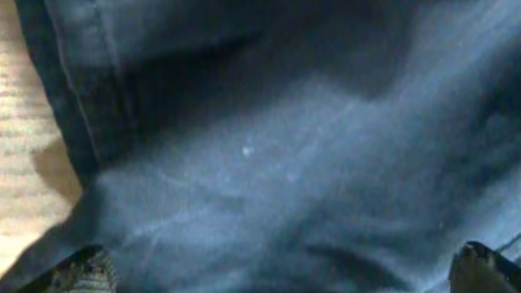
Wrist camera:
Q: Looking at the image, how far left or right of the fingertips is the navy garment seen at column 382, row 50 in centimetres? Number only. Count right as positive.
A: 2.5
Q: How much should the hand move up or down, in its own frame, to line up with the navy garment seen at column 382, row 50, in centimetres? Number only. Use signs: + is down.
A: -3.5
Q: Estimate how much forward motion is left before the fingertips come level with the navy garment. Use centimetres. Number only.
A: 3.6
